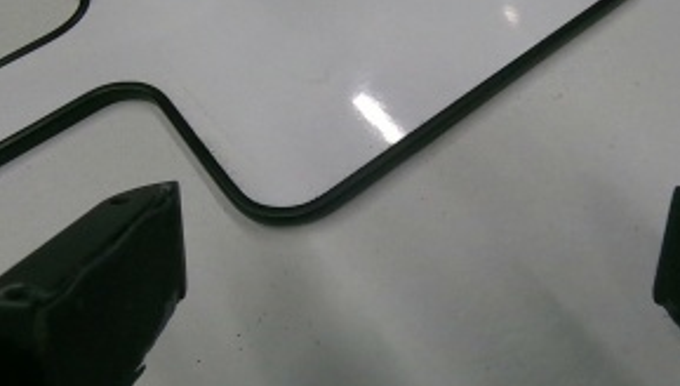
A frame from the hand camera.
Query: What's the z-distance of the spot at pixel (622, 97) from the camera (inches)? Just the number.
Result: 5.7
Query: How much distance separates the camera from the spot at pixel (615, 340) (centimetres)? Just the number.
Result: 11.3
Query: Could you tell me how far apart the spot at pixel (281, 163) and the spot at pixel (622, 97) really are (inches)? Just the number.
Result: 4.0
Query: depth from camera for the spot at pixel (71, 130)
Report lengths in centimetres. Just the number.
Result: 16.5
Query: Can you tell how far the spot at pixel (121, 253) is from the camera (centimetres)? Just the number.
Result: 7.1
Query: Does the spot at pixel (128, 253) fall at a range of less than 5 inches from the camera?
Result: Yes.
